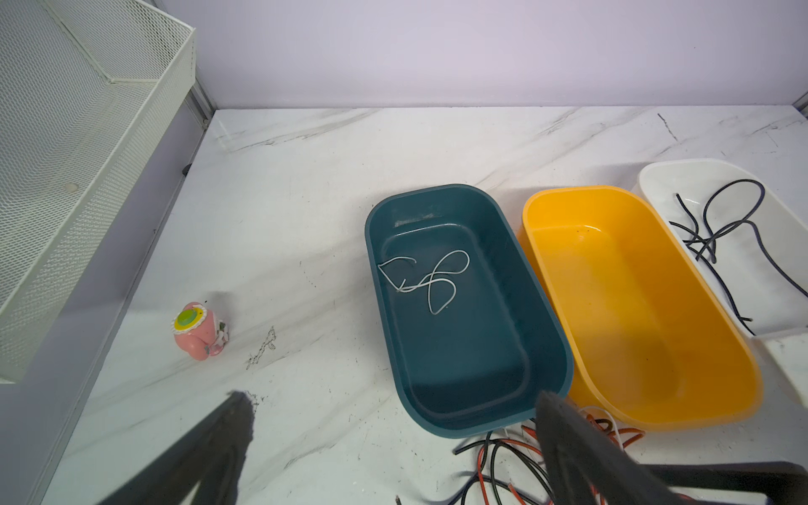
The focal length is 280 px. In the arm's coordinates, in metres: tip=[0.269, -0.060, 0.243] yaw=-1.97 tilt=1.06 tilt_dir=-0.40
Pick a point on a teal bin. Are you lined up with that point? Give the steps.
Teal bin: pixel (435, 193)
Going straight down, the gripper lands at: (393, 439)
Gap right in the image: about 0.055 m
Gap up in the image: about 0.241 m
Image right, in the arm's axes = (cos(yaw), sin(yaw)) = (cos(-1.97), sin(-1.97)) = (-0.389, -0.921)
Image up, in the arm's axes = (-sin(yaw), cos(yaw)) = (0.921, -0.389)
Move = gap right * image right + gap up * image up = 0.055 * (-0.389, -0.921) + 0.241 * (0.921, -0.389) = (0.201, -0.144) m
New position = tip + move = (0.269, -0.060) + (0.201, -0.144) = (0.470, -0.204) m
Distance to move = sqrt(0.201^2 + (-0.144)^2) = 0.247 m
Lined up (within 0.02 m)? 0.247 >= 0.02, so no
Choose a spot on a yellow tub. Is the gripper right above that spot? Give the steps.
Yellow tub: pixel (633, 306)
Going straight down, the gripper lands at: (393, 439)
Gap right in the image: about 0.294 m
Gap up in the image: about 0.123 m
Image right, in the arm's axes = (cos(yaw), sin(yaw)) = (cos(-1.97), sin(-1.97)) = (-0.389, -0.921)
Image up, in the arm's axes = (-sin(yaw), cos(yaw)) = (0.921, -0.389)
Move = gap right * image right + gap up * image up = 0.294 * (-0.389, -0.921) + 0.123 * (0.921, -0.389) = (-0.001, -0.319) m
New position = tip + move = (0.269, -0.060) + (-0.001, -0.319) = (0.268, -0.379) m
Distance to move = sqrt((-0.001)^2 + (-0.319)^2) = 0.319 m
Lined up (within 0.02 m)? 0.319 >= 0.02, so no
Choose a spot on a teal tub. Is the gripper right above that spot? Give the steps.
Teal tub: pixel (471, 350)
Going straight down, the gripper lands at: (393, 439)
Gap right in the image: about 0.089 m
Gap up in the image: about 0.078 m
Image right, in the arm's axes = (cos(yaw), sin(yaw)) = (cos(-1.97), sin(-1.97)) = (-0.389, -0.921)
Image up, in the arm's axes = (-sin(yaw), cos(yaw)) = (0.921, -0.389)
Move = gap right * image right + gap up * image up = 0.089 * (-0.389, -0.921) + 0.078 * (0.921, -0.389) = (0.037, -0.112) m
New position = tip + move = (0.269, -0.060) + (0.037, -0.112) = (0.306, -0.172) m
Distance to move = sqrt(0.037^2 + (-0.112)^2) = 0.118 m
Lined up (within 0.02 m)? 0.118 >= 0.02, so no
